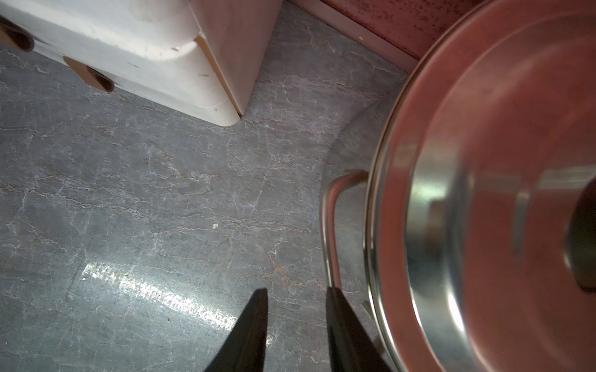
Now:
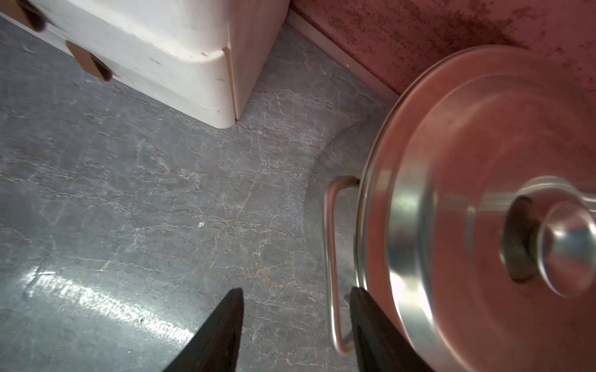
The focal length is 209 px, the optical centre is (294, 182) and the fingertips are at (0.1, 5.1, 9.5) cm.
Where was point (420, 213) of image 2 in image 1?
[449, 207]
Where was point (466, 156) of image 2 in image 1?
[514, 132]
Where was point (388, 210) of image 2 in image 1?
[405, 206]
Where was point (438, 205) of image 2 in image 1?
[474, 195]
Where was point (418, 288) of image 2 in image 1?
[446, 295]
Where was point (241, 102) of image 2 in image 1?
[242, 96]
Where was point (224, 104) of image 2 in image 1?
[220, 101]
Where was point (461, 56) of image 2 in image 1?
[497, 2]
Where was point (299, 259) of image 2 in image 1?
[318, 257]
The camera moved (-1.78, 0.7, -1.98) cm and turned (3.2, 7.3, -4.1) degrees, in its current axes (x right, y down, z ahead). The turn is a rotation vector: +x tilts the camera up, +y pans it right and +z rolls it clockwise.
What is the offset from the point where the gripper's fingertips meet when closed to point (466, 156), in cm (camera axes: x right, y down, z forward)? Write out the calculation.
Match in image 1: (514, 132)
Lens distortion: small
Corrected for the turn = (514, 132) rotated by (-3.2, -7.3, 4.1) degrees = (465, 162)
Parallax in y = 162 - 156 = 6 px, too small to triangulate
Depth ≈ 13.6 cm
Right of the camera = (x - centre x) * depth / focal length = (466 - 294) * 13.6 / 209 = 11.2 cm
Down from the camera = (y - centre y) * depth / focal length = (156 - 182) * 13.6 / 209 = -1.7 cm
From the fingertips = (right, down, depth) - fingertips = (11.2, -1.7, 13.6) - (0.1, 5.1, 9.5) = (11.1, -6.8, 4.1) cm
If I closed now, would that point be between the fingertips? no
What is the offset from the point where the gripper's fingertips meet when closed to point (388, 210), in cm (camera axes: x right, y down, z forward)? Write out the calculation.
Match in image 1: (405, 206)
Lens distortion: small
Corrected for the turn = (405, 206) rotated by (-3.2, -7.3, 4.1) degrees = (371, 223)
Parallax in x = 371 - 388 = -17 px
Pixels from centre = 371 - 294 = 77 px
Depth = (focal length * move right - pixels from centre * move ahead) / parallax = (209 * (-1.78) - 77 * (-1.98)) / (-17) = (-372.02 - (-152.46)) / (-17) = -219.56 / (-17) = 12.9 cm
Right of the camera = (x - centre x) * depth / focal length = (388 - 294) * 12.9 / 209 = 5.8 cm
Down from the camera = (y - centre y) * depth / focal length = (210 - 182) * 12.9 / 209 = 1.7 cm
From the fingertips = (right, down, depth) - fingertips = (5.8, 1.7, 12.9) - (0.1, 5.1, 9.5) = (5.7, -3.4, 3.4) cm
If I closed now, would that point be between the fingertips? no
